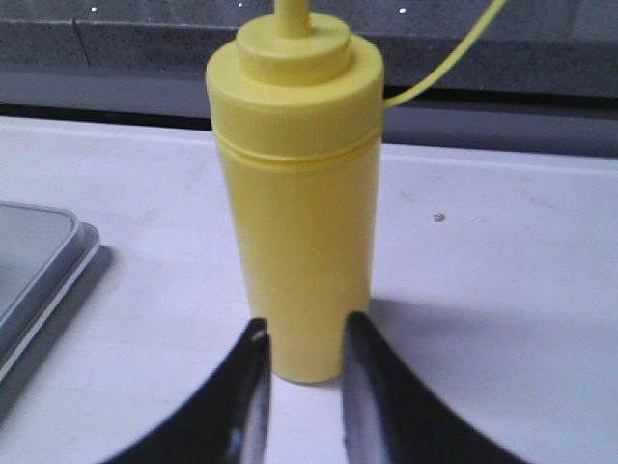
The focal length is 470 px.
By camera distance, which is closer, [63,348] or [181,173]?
[63,348]

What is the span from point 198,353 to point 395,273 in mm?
134

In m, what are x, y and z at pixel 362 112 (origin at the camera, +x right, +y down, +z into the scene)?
(0.018, -0.034, 0.151)

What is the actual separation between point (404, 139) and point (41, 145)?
32.9 cm

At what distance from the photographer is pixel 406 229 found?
343 millimetres

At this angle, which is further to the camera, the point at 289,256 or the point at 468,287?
the point at 468,287

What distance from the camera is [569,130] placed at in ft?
1.289

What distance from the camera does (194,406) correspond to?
76 mm

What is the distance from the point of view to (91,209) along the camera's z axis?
0.372m

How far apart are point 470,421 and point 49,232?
26.6cm

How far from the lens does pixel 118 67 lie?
1.351 feet

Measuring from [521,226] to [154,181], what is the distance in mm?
285

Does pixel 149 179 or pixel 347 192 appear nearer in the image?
pixel 347 192

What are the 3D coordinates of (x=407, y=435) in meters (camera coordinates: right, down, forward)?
(0.014, 0.029, 0.066)

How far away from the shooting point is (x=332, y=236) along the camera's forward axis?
0.572 feet

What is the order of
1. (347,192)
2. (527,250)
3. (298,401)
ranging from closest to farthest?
(347,192) → (298,401) → (527,250)

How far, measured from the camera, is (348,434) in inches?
2.87

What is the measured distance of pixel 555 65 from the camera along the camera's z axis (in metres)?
0.349

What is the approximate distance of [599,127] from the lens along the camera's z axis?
0.385 metres

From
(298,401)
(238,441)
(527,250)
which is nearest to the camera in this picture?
(238,441)

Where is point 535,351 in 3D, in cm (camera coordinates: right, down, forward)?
(12.9, 7.3, 27.0)

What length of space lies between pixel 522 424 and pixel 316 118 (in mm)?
198

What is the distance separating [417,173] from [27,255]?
0.282 metres
